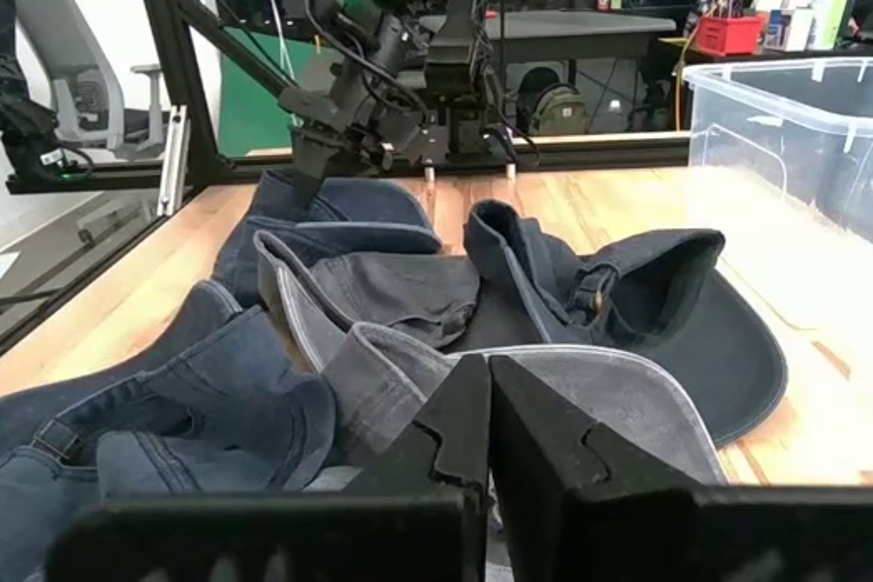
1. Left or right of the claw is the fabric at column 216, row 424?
left
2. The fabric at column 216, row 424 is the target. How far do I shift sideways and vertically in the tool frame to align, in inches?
5 inches left, 4 inches down
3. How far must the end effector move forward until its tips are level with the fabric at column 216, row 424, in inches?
6 inches
